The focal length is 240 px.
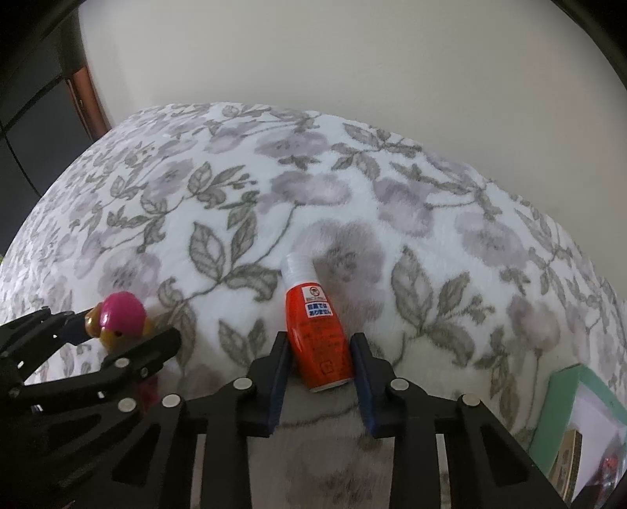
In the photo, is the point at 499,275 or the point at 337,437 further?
the point at 499,275

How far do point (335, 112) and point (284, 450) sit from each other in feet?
1.17

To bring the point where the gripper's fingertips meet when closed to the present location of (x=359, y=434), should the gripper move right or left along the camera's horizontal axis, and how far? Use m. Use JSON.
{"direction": "right", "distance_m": 0.020}

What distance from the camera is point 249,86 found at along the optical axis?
0.29m

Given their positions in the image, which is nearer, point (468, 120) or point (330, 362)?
point (330, 362)

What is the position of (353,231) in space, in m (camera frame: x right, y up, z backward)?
(0.025, 0.030, -0.162)

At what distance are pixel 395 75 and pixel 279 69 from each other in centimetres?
17.0

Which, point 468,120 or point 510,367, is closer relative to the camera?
point 510,367

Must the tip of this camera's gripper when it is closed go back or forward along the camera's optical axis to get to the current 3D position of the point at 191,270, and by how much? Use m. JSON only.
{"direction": "forward", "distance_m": 0.021}

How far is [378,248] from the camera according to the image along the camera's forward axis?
0.15 meters

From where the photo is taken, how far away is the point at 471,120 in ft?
0.61

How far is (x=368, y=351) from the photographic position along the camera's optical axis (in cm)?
10.3

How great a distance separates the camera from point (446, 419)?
0.06m

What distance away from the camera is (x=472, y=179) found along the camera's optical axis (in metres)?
0.20

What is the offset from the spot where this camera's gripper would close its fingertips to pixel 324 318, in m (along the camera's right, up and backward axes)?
(0.002, 0.016, 0.016)

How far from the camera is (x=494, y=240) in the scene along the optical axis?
0.16 m

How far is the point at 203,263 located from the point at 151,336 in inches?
2.59

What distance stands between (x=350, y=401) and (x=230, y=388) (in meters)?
0.06

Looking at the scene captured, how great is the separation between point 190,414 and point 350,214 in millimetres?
155

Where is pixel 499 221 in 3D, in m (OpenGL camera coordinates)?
(0.166, 0.050, -0.170)

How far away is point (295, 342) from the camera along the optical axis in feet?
0.36

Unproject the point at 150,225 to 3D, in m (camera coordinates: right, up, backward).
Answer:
(-0.147, 0.044, -0.172)

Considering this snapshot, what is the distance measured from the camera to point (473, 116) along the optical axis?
0.18 m

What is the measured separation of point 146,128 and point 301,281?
1.511 feet

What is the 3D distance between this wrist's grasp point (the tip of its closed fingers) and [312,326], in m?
0.02

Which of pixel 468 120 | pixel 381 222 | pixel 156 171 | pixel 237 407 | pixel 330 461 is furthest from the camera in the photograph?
pixel 156 171

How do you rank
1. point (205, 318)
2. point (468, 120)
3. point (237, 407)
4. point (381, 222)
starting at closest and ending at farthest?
point (237, 407)
point (205, 318)
point (381, 222)
point (468, 120)
